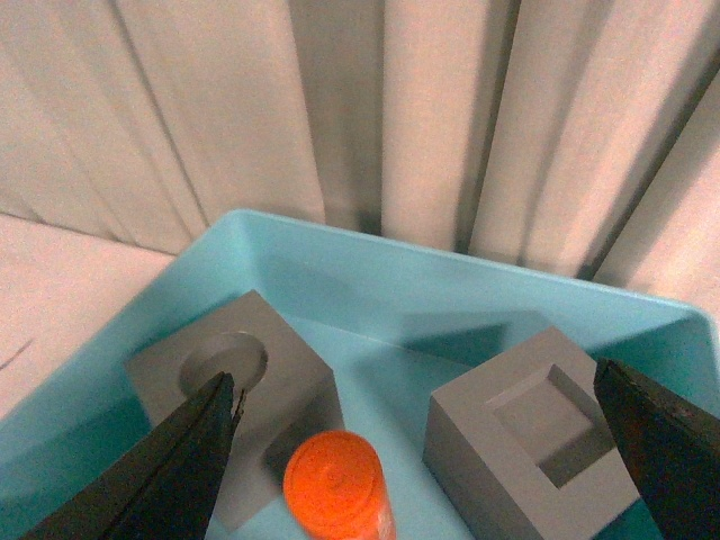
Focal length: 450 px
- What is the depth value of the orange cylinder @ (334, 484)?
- Approximately 8.1 in
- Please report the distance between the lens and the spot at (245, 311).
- Approximately 11.6 in
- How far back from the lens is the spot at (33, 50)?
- Approximately 12.6 in
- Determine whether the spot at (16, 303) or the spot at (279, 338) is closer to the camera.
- The spot at (279, 338)
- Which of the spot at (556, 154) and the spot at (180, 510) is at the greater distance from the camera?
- The spot at (556, 154)
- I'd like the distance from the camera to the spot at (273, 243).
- Approximately 14.0 in
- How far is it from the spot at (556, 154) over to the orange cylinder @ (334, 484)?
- Approximately 7.9 in
